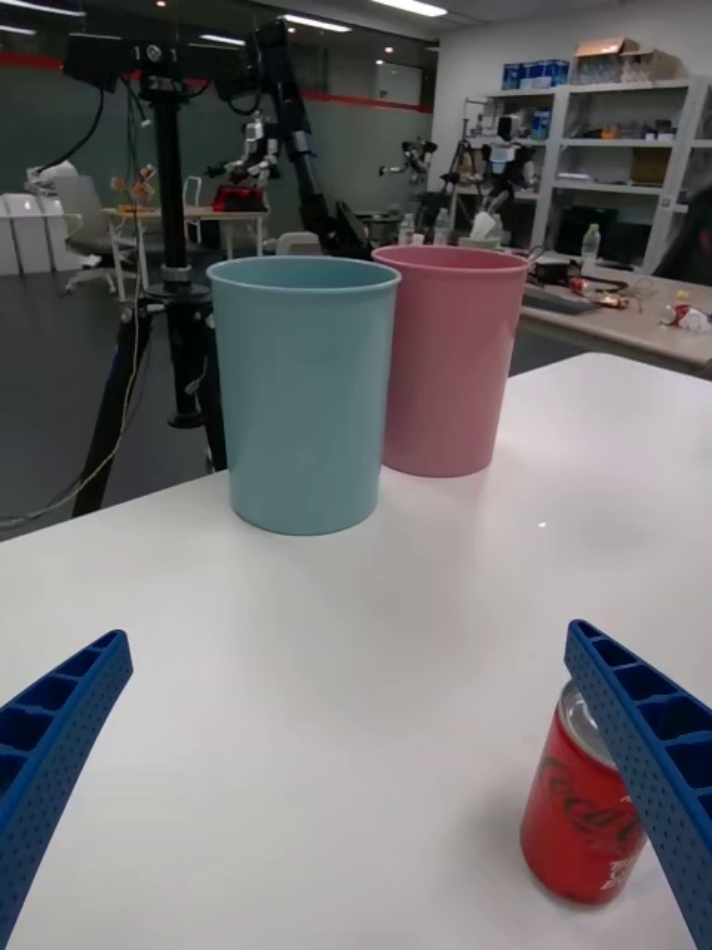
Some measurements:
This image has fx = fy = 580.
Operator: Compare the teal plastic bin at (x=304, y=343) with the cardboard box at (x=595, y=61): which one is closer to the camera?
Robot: The teal plastic bin.
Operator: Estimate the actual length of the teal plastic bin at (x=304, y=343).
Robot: 267 millimetres.
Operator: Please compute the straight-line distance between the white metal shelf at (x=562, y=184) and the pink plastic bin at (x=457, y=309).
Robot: 7566 millimetres.
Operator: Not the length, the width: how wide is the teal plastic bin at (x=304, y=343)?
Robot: 141 millimetres.
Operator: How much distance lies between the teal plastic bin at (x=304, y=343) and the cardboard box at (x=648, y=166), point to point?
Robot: 7460 millimetres.
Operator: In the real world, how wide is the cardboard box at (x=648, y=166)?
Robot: 367 millimetres.
